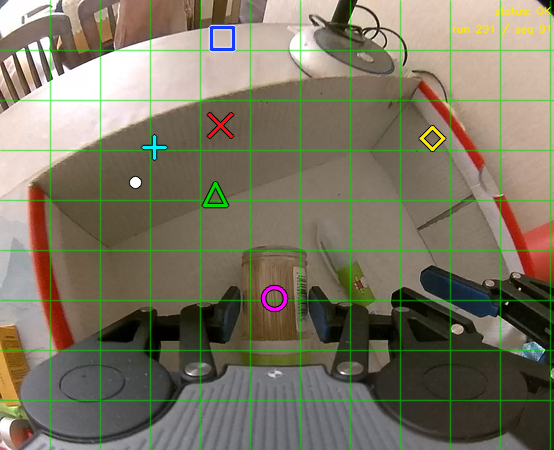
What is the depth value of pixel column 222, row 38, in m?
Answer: 0.295
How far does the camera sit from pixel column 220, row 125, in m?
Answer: 0.130
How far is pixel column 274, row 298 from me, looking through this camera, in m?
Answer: 0.133
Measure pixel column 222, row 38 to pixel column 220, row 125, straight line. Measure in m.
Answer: 0.280
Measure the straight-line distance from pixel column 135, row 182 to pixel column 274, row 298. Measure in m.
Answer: 0.101
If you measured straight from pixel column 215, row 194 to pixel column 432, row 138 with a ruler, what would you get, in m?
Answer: 0.184
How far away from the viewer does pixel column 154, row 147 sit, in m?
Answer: 0.118
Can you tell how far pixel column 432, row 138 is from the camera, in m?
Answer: 0.177
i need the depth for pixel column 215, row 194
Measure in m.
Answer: 0.194
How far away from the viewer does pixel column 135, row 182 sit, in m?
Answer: 0.132
